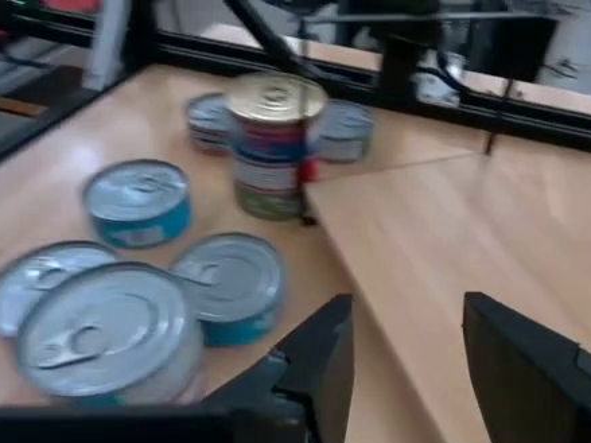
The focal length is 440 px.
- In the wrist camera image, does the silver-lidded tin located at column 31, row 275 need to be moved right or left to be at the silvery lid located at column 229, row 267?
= right
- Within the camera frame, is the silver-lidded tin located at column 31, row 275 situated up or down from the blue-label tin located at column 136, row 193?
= down
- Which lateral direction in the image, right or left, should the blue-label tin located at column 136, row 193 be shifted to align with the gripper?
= right
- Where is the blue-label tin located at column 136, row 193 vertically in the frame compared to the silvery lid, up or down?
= up
